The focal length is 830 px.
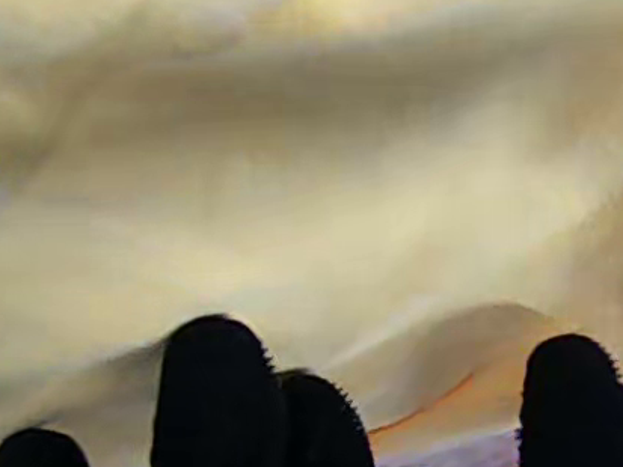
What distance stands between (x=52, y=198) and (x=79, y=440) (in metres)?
0.051

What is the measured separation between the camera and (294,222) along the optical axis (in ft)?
0.347

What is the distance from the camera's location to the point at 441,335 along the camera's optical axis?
0.464 ft

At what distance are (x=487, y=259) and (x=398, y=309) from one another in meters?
0.016

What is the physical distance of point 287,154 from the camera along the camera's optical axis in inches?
3.81

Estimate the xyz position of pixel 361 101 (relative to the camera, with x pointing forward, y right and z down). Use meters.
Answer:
(0.094, 0.006, -0.014)

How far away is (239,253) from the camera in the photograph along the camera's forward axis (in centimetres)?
10.6

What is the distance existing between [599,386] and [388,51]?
0.051 m

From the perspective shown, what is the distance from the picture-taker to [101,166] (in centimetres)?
8.9

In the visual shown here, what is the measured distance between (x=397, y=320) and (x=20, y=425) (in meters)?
0.058

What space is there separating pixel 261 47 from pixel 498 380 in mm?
104

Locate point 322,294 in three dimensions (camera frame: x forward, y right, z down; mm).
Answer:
(119, 2, 9)

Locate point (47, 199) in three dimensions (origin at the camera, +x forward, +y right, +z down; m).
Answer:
(0.090, -0.027, -0.003)

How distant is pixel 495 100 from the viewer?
101 mm

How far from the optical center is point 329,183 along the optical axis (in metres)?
0.103

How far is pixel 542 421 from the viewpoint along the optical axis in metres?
0.104

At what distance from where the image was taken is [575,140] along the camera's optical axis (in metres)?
0.113
